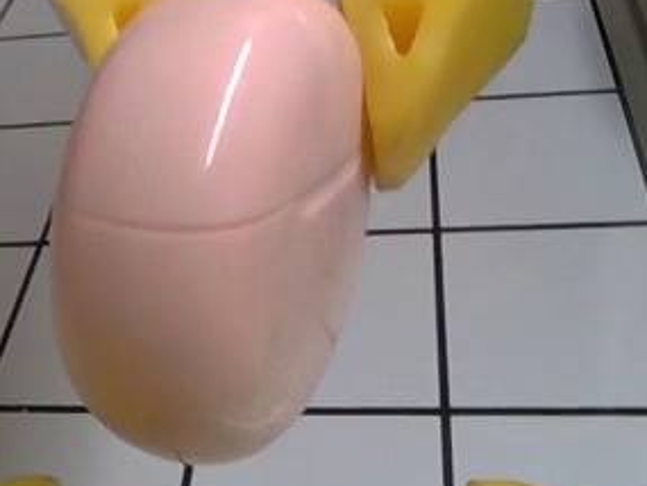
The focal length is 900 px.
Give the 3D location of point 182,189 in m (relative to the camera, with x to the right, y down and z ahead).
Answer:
(-0.011, -0.004, 0.071)

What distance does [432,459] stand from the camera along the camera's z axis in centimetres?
34.8

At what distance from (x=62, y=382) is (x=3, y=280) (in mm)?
78

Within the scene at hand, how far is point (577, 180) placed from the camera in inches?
17.50

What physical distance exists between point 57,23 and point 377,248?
319 mm

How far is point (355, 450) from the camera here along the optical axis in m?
0.355

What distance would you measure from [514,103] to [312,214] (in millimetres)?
429

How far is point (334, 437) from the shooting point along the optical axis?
0.359 m

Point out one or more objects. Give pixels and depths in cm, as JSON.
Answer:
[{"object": "table", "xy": [548, 307], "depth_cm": 39.3}, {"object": "charging case", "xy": [205, 219], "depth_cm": 7.1}]

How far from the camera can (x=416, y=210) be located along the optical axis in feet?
1.449

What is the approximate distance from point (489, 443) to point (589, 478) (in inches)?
1.45

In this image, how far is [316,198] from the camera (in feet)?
0.270

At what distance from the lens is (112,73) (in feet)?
0.246

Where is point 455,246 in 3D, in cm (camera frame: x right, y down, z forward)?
(6.0, 0.1, 42.3)

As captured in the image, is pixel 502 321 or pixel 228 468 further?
pixel 502 321

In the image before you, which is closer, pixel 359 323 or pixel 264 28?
pixel 264 28

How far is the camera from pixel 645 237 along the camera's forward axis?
16.34 inches

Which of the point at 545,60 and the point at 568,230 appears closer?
the point at 568,230
